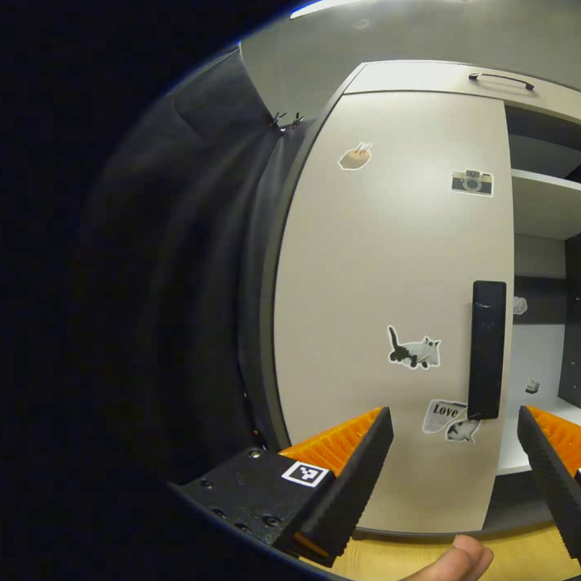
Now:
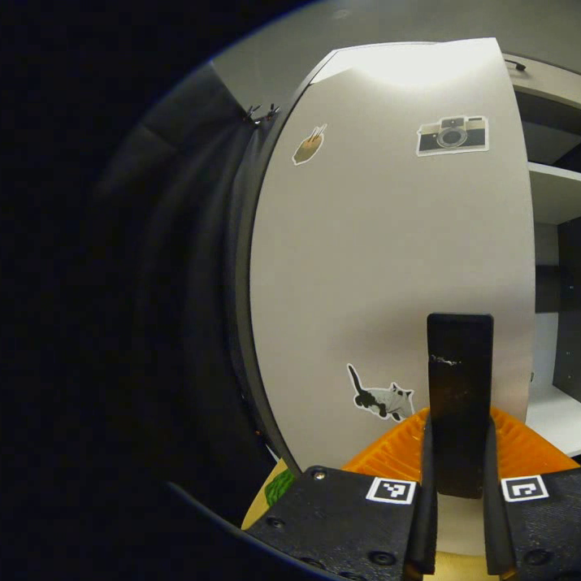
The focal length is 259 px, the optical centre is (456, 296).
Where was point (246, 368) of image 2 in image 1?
[261, 342]
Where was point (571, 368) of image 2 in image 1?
[577, 378]
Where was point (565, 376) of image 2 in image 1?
[571, 386]
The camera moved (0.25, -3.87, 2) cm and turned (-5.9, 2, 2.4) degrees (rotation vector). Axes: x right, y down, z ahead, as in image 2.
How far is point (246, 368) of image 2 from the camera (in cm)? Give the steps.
Match in image 1: (261, 342)
Lens distortion: too large to triangulate
Depth: about 17.9 cm
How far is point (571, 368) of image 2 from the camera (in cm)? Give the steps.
Match in image 1: (577, 378)
Lens distortion: too large to triangulate
Depth: about 50.5 cm
